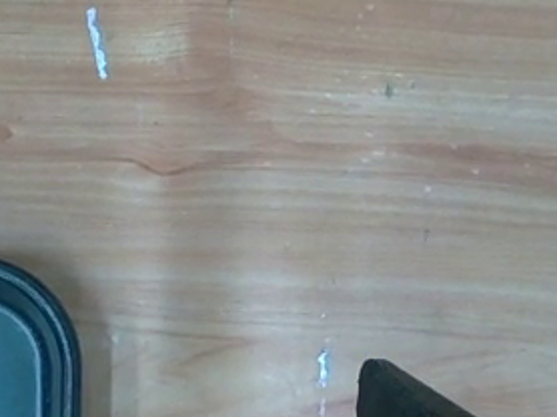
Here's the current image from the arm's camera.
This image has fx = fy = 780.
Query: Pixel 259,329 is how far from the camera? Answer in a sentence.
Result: Pixel 259,329 is at a depth of 11.0 inches.
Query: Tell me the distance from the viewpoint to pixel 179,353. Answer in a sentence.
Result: Along the camera's viewing axis, pixel 179,353 is 10.8 inches out.
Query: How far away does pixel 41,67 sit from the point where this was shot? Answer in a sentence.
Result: From the viewpoint of this photo, pixel 41,67 is 10.9 inches away.
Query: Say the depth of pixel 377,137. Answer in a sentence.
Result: From where the picture was taken, pixel 377,137 is about 11.6 inches away.
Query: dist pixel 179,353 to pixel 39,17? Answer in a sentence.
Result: The distance from pixel 179,353 to pixel 39,17 is 5.2 inches.
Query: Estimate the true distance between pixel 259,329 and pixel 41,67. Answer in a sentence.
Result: A straight line from pixel 259,329 to pixel 41,67 would be 4.8 inches long.
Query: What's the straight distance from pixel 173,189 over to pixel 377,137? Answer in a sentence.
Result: Taking depth into account, pixel 173,189 and pixel 377,137 are 3.0 inches apart.
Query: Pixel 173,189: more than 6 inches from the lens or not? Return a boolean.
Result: True
